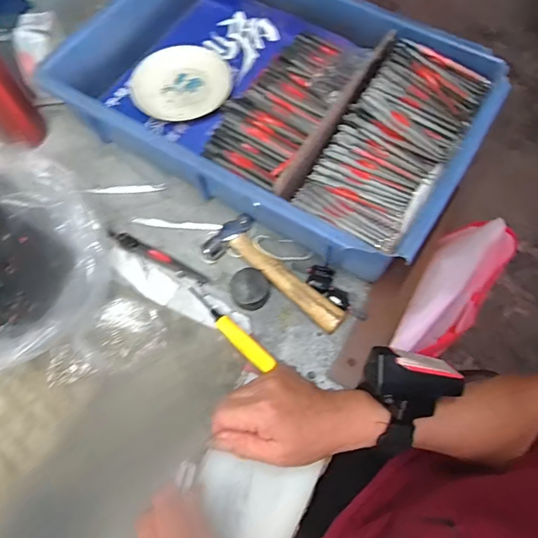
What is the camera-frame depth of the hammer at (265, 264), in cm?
44.3
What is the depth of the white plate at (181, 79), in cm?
55.4
